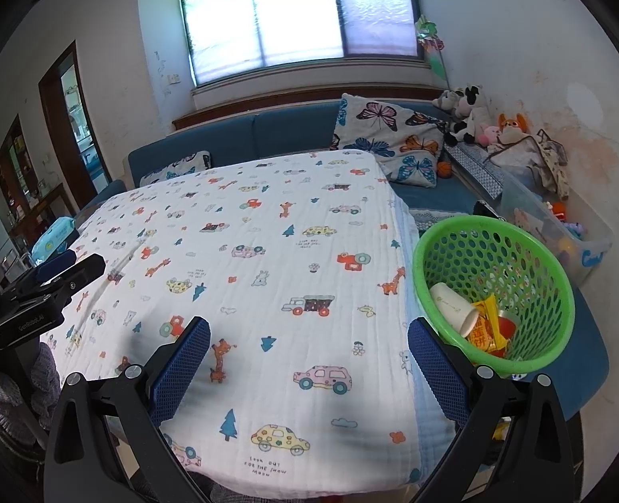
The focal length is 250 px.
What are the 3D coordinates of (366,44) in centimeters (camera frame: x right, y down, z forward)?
(46.9, -170.7, 145.8)

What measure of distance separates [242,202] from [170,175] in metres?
1.129

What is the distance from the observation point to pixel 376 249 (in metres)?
0.326

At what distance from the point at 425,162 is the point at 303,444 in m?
1.225

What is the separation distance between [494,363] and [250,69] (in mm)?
2344

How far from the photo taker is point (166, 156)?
137.7cm

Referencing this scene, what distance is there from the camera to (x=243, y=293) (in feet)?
0.980

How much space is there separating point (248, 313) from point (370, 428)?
182 millimetres

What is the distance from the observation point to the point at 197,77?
167.1 centimetres

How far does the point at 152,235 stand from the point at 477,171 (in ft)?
3.989

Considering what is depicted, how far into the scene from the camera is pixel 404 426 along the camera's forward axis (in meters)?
0.158

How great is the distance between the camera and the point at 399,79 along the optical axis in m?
1.556

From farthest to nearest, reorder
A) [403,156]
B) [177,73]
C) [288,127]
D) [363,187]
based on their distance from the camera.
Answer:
[177,73] > [288,127] > [403,156] > [363,187]

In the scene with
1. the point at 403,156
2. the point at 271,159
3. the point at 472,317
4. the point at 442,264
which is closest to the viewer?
the point at 472,317

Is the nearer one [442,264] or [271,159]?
[442,264]

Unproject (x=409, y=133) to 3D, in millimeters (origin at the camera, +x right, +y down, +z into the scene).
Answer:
(512, -603, 1082)

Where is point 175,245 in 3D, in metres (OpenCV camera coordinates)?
(-0.243, -0.011, 0.401)

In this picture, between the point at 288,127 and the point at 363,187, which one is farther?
the point at 288,127

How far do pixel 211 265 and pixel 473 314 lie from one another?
40.8 centimetres

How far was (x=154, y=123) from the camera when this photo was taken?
1354mm

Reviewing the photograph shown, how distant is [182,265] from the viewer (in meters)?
0.355

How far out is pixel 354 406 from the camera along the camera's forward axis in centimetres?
18.1

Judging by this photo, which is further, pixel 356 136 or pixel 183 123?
pixel 183 123
